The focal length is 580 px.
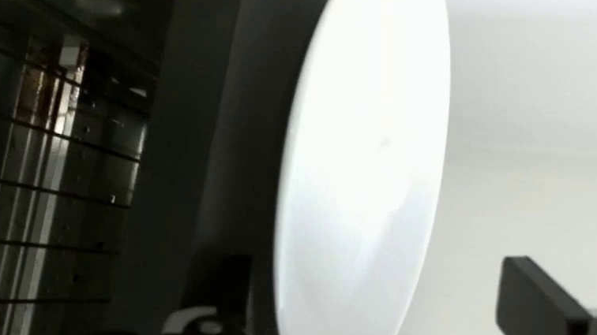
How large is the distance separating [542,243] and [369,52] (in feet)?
2.593

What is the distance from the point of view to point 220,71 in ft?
0.499

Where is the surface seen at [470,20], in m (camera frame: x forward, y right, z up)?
(0.927, 0.263, 0.225)

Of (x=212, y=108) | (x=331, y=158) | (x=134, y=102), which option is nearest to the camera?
(x=212, y=108)

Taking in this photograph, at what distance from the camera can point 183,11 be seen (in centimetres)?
16.2

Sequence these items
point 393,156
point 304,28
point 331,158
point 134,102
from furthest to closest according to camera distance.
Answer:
point 134,102 > point 393,156 > point 331,158 > point 304,28

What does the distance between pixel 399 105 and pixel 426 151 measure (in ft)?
0.119

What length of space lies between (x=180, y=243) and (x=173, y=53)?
5.4 centimetres

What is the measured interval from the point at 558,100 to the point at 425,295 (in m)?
0.377

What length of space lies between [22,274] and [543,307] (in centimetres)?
25.5

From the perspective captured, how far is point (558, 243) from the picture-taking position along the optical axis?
90.3 centimetres

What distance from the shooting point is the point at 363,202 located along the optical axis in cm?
23.8

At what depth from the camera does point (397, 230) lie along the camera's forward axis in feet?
0.879

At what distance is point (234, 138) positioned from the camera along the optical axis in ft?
0.504

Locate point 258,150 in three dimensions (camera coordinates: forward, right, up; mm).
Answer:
(164, -11, 5)

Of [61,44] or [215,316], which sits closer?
[215,316]

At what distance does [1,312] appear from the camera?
286 millimetres

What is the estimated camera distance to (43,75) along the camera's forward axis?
29.6 cm

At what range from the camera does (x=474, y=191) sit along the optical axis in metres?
1.020

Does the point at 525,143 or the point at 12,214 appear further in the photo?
the point at 525,143

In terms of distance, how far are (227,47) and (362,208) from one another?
108 millimetres

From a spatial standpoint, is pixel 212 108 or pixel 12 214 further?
pixel 12 214

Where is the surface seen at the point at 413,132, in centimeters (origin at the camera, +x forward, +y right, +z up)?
(27.0, 5.2, 1.6)
